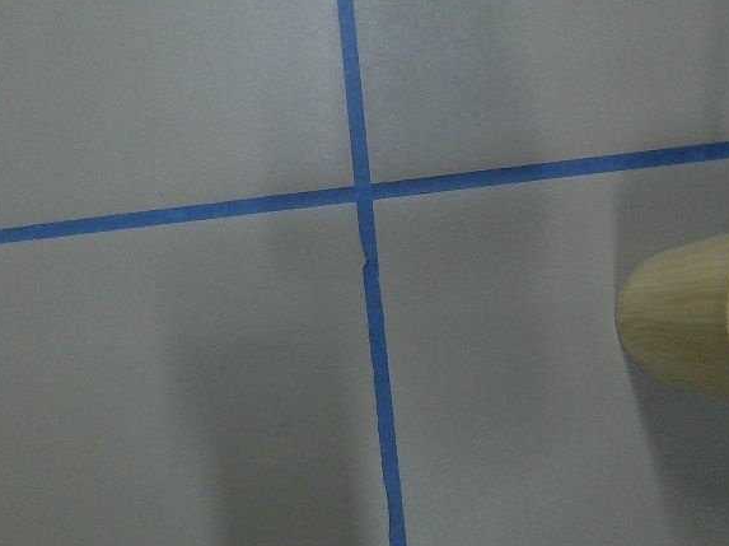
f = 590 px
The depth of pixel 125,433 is 37.4 cm.
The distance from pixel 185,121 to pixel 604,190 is 26.6 cm.
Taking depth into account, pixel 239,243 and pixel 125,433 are 14.1 cm apart.
